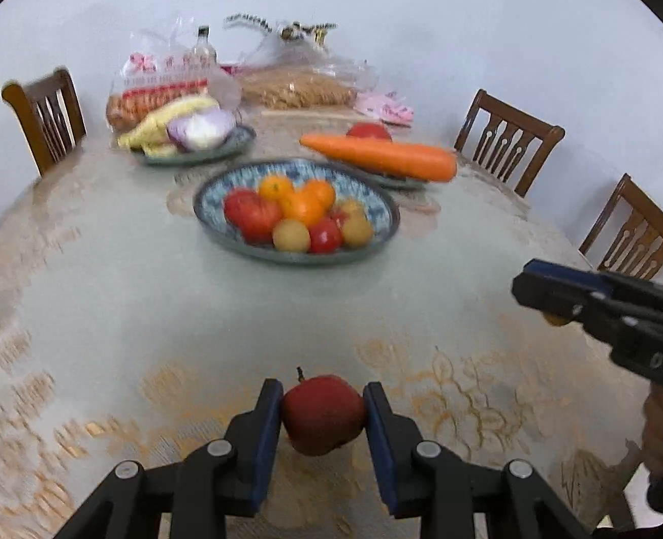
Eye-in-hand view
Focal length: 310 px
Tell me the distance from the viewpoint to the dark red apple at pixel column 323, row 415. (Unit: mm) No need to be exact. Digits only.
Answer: 93
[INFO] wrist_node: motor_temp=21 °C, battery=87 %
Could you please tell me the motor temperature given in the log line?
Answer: It is 21 °C.
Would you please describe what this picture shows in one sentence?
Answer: A black gripper holds a small red fruit above a table with a patterned covering, where plates of fruit and vegetables and some plastic bags sit in front of wooden chairs.
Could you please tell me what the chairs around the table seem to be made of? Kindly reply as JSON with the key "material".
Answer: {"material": "wood"}
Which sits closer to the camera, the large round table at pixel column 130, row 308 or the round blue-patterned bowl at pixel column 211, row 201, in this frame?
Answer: large round table
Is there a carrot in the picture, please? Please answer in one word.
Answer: Yes
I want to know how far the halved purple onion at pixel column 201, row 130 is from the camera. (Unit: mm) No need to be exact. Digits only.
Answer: 324
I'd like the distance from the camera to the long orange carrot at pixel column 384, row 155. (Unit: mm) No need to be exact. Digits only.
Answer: 335
